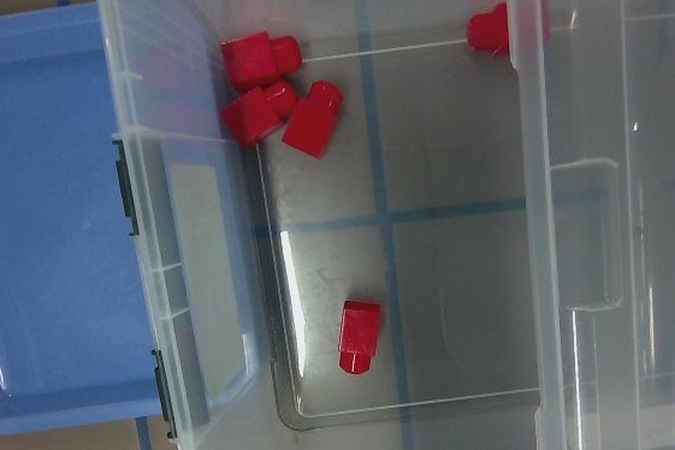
Q1. How long do you think the lone block is (centimeters)? No need to be exact.
A1. 6 cm

Q2. Tell me the width of the lone block in the real world. Answer in centimeters. No need to be exact.
A2. 3 cm

Q3. Give me the depth of the lone block. Answer in centimeters. No need to be exact.
A3. 45 cm

